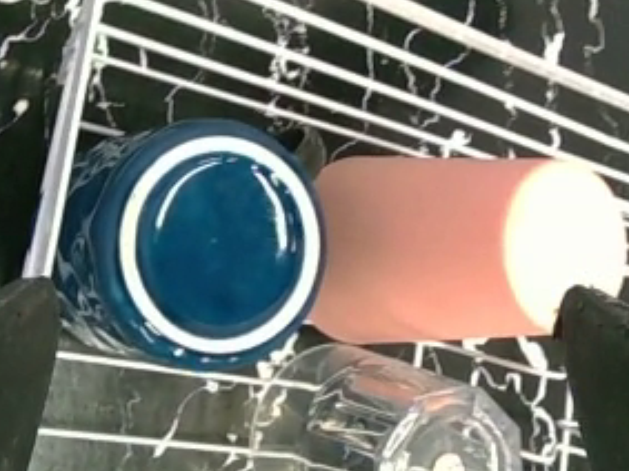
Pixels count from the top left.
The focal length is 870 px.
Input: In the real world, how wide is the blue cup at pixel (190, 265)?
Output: 87 millimeters
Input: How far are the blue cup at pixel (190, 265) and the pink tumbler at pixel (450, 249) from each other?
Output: 91 millimeters
